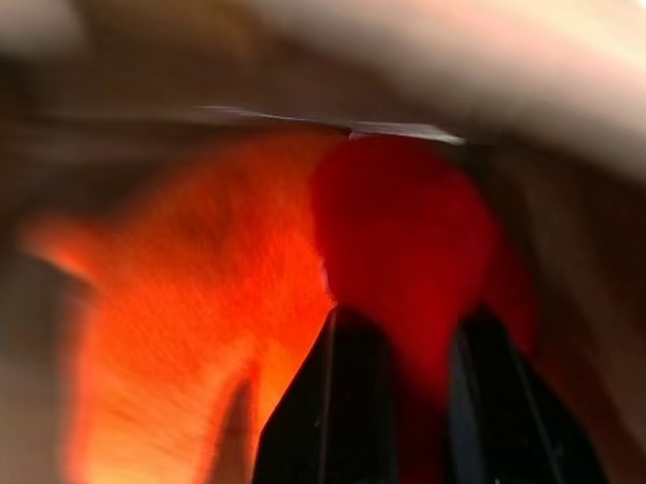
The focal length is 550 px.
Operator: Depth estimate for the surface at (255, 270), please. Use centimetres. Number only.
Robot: 12.6
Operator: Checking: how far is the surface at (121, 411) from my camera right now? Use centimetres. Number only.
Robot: 12.2
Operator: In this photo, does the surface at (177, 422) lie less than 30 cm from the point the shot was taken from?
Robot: Yep
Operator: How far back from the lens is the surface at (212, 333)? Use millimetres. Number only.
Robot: 126
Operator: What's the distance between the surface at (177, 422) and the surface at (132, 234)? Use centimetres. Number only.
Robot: 4.2
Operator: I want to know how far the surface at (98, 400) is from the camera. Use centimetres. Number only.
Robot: 12.1
